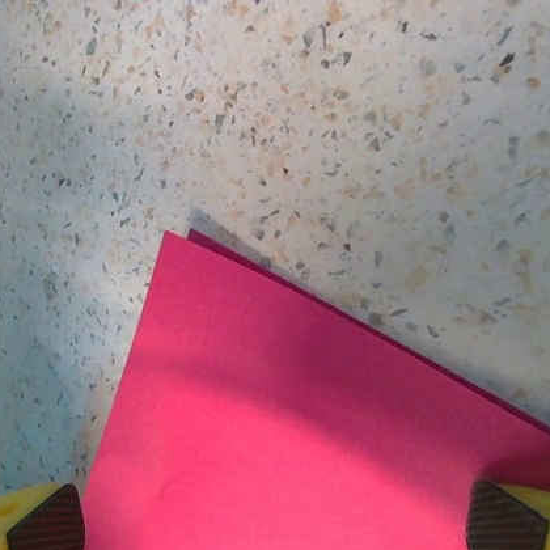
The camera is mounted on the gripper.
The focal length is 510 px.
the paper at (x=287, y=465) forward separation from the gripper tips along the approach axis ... 0.9 in
